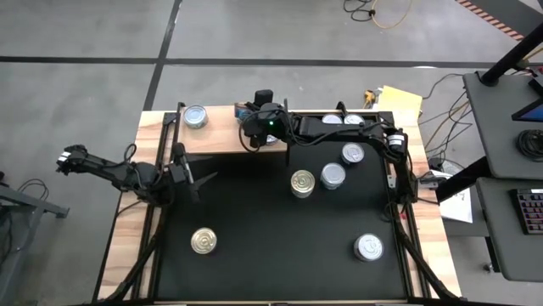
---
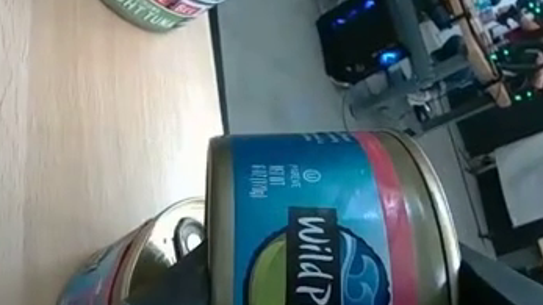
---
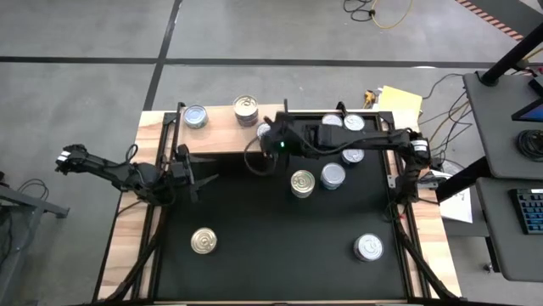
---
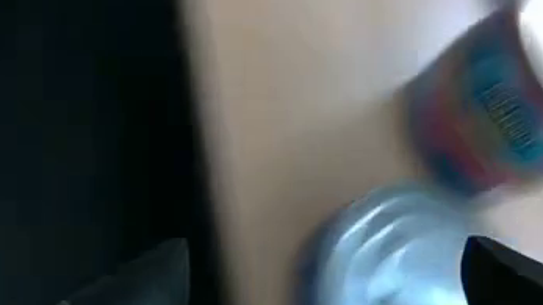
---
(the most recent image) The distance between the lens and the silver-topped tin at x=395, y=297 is 180 millimetres.
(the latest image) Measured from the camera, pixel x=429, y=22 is 300 millimetres away.
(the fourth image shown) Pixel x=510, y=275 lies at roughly 85 millimetres from the camera.
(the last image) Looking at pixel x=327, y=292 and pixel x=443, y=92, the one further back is pixel x=443, y=92.
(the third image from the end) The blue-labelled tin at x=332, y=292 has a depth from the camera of 82 millimetres.
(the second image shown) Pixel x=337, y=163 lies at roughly 93 millimetres from the camera.
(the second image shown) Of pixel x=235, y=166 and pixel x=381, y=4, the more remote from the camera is pixel x=381, y=4.
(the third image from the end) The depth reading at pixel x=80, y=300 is 153 millimetres.
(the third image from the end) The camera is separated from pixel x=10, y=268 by 157 millimetres.
